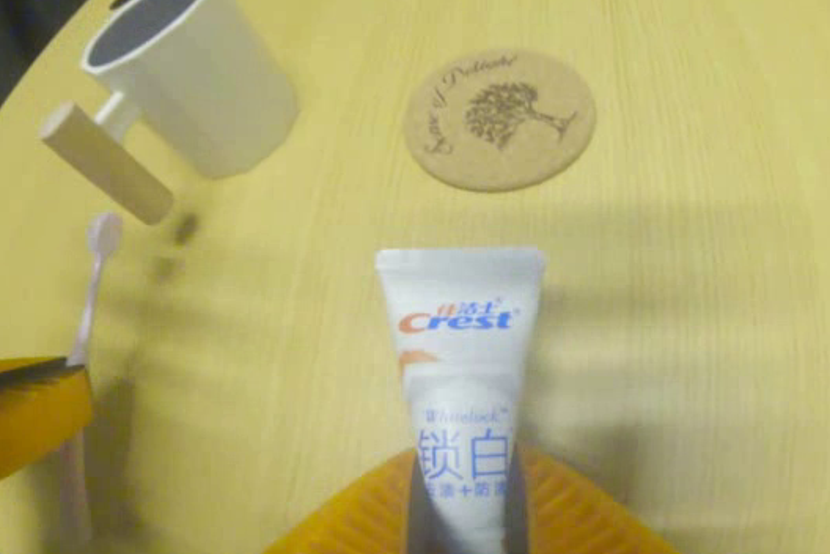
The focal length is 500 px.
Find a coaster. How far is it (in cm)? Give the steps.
Pixel: (500, 114)
Edge pixels: (404, 128), (595, 114)
Apparent span = sqrt((595 - 404)^2 + (128 - 114)^2) = 192 px
True span: about 8.8 cm
Depth = focal length * true span / apparent span = 500 * 8.8 / 192 = 22.9 cm
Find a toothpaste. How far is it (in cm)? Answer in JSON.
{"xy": [458, 290], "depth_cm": 12.9}
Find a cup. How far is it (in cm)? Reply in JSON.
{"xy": [179, 59], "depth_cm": 16.6}
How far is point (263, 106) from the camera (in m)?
0.22
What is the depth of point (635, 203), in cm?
19.4
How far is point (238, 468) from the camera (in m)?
0.17
